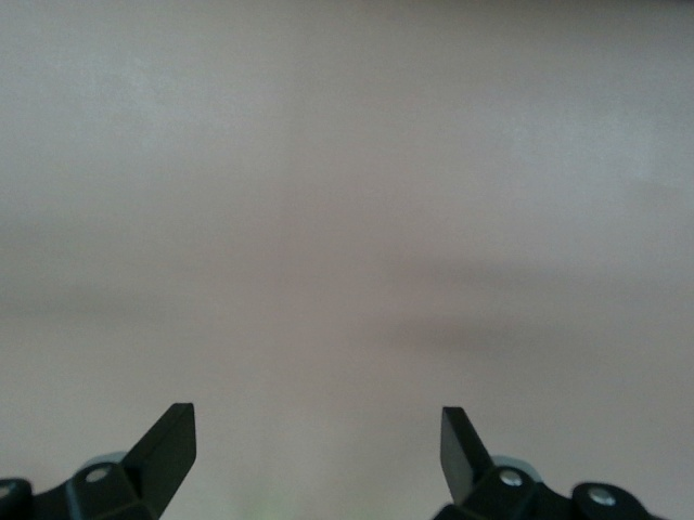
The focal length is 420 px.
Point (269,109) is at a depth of 53 cm.
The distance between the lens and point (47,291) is 57 cm.
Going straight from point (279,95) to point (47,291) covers 42 cm.
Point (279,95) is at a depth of 53 cm.
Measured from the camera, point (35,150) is 53 cm away.
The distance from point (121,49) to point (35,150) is 17 cm.
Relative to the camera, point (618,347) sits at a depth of 62 cm.
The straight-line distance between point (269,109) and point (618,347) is 60 cm.
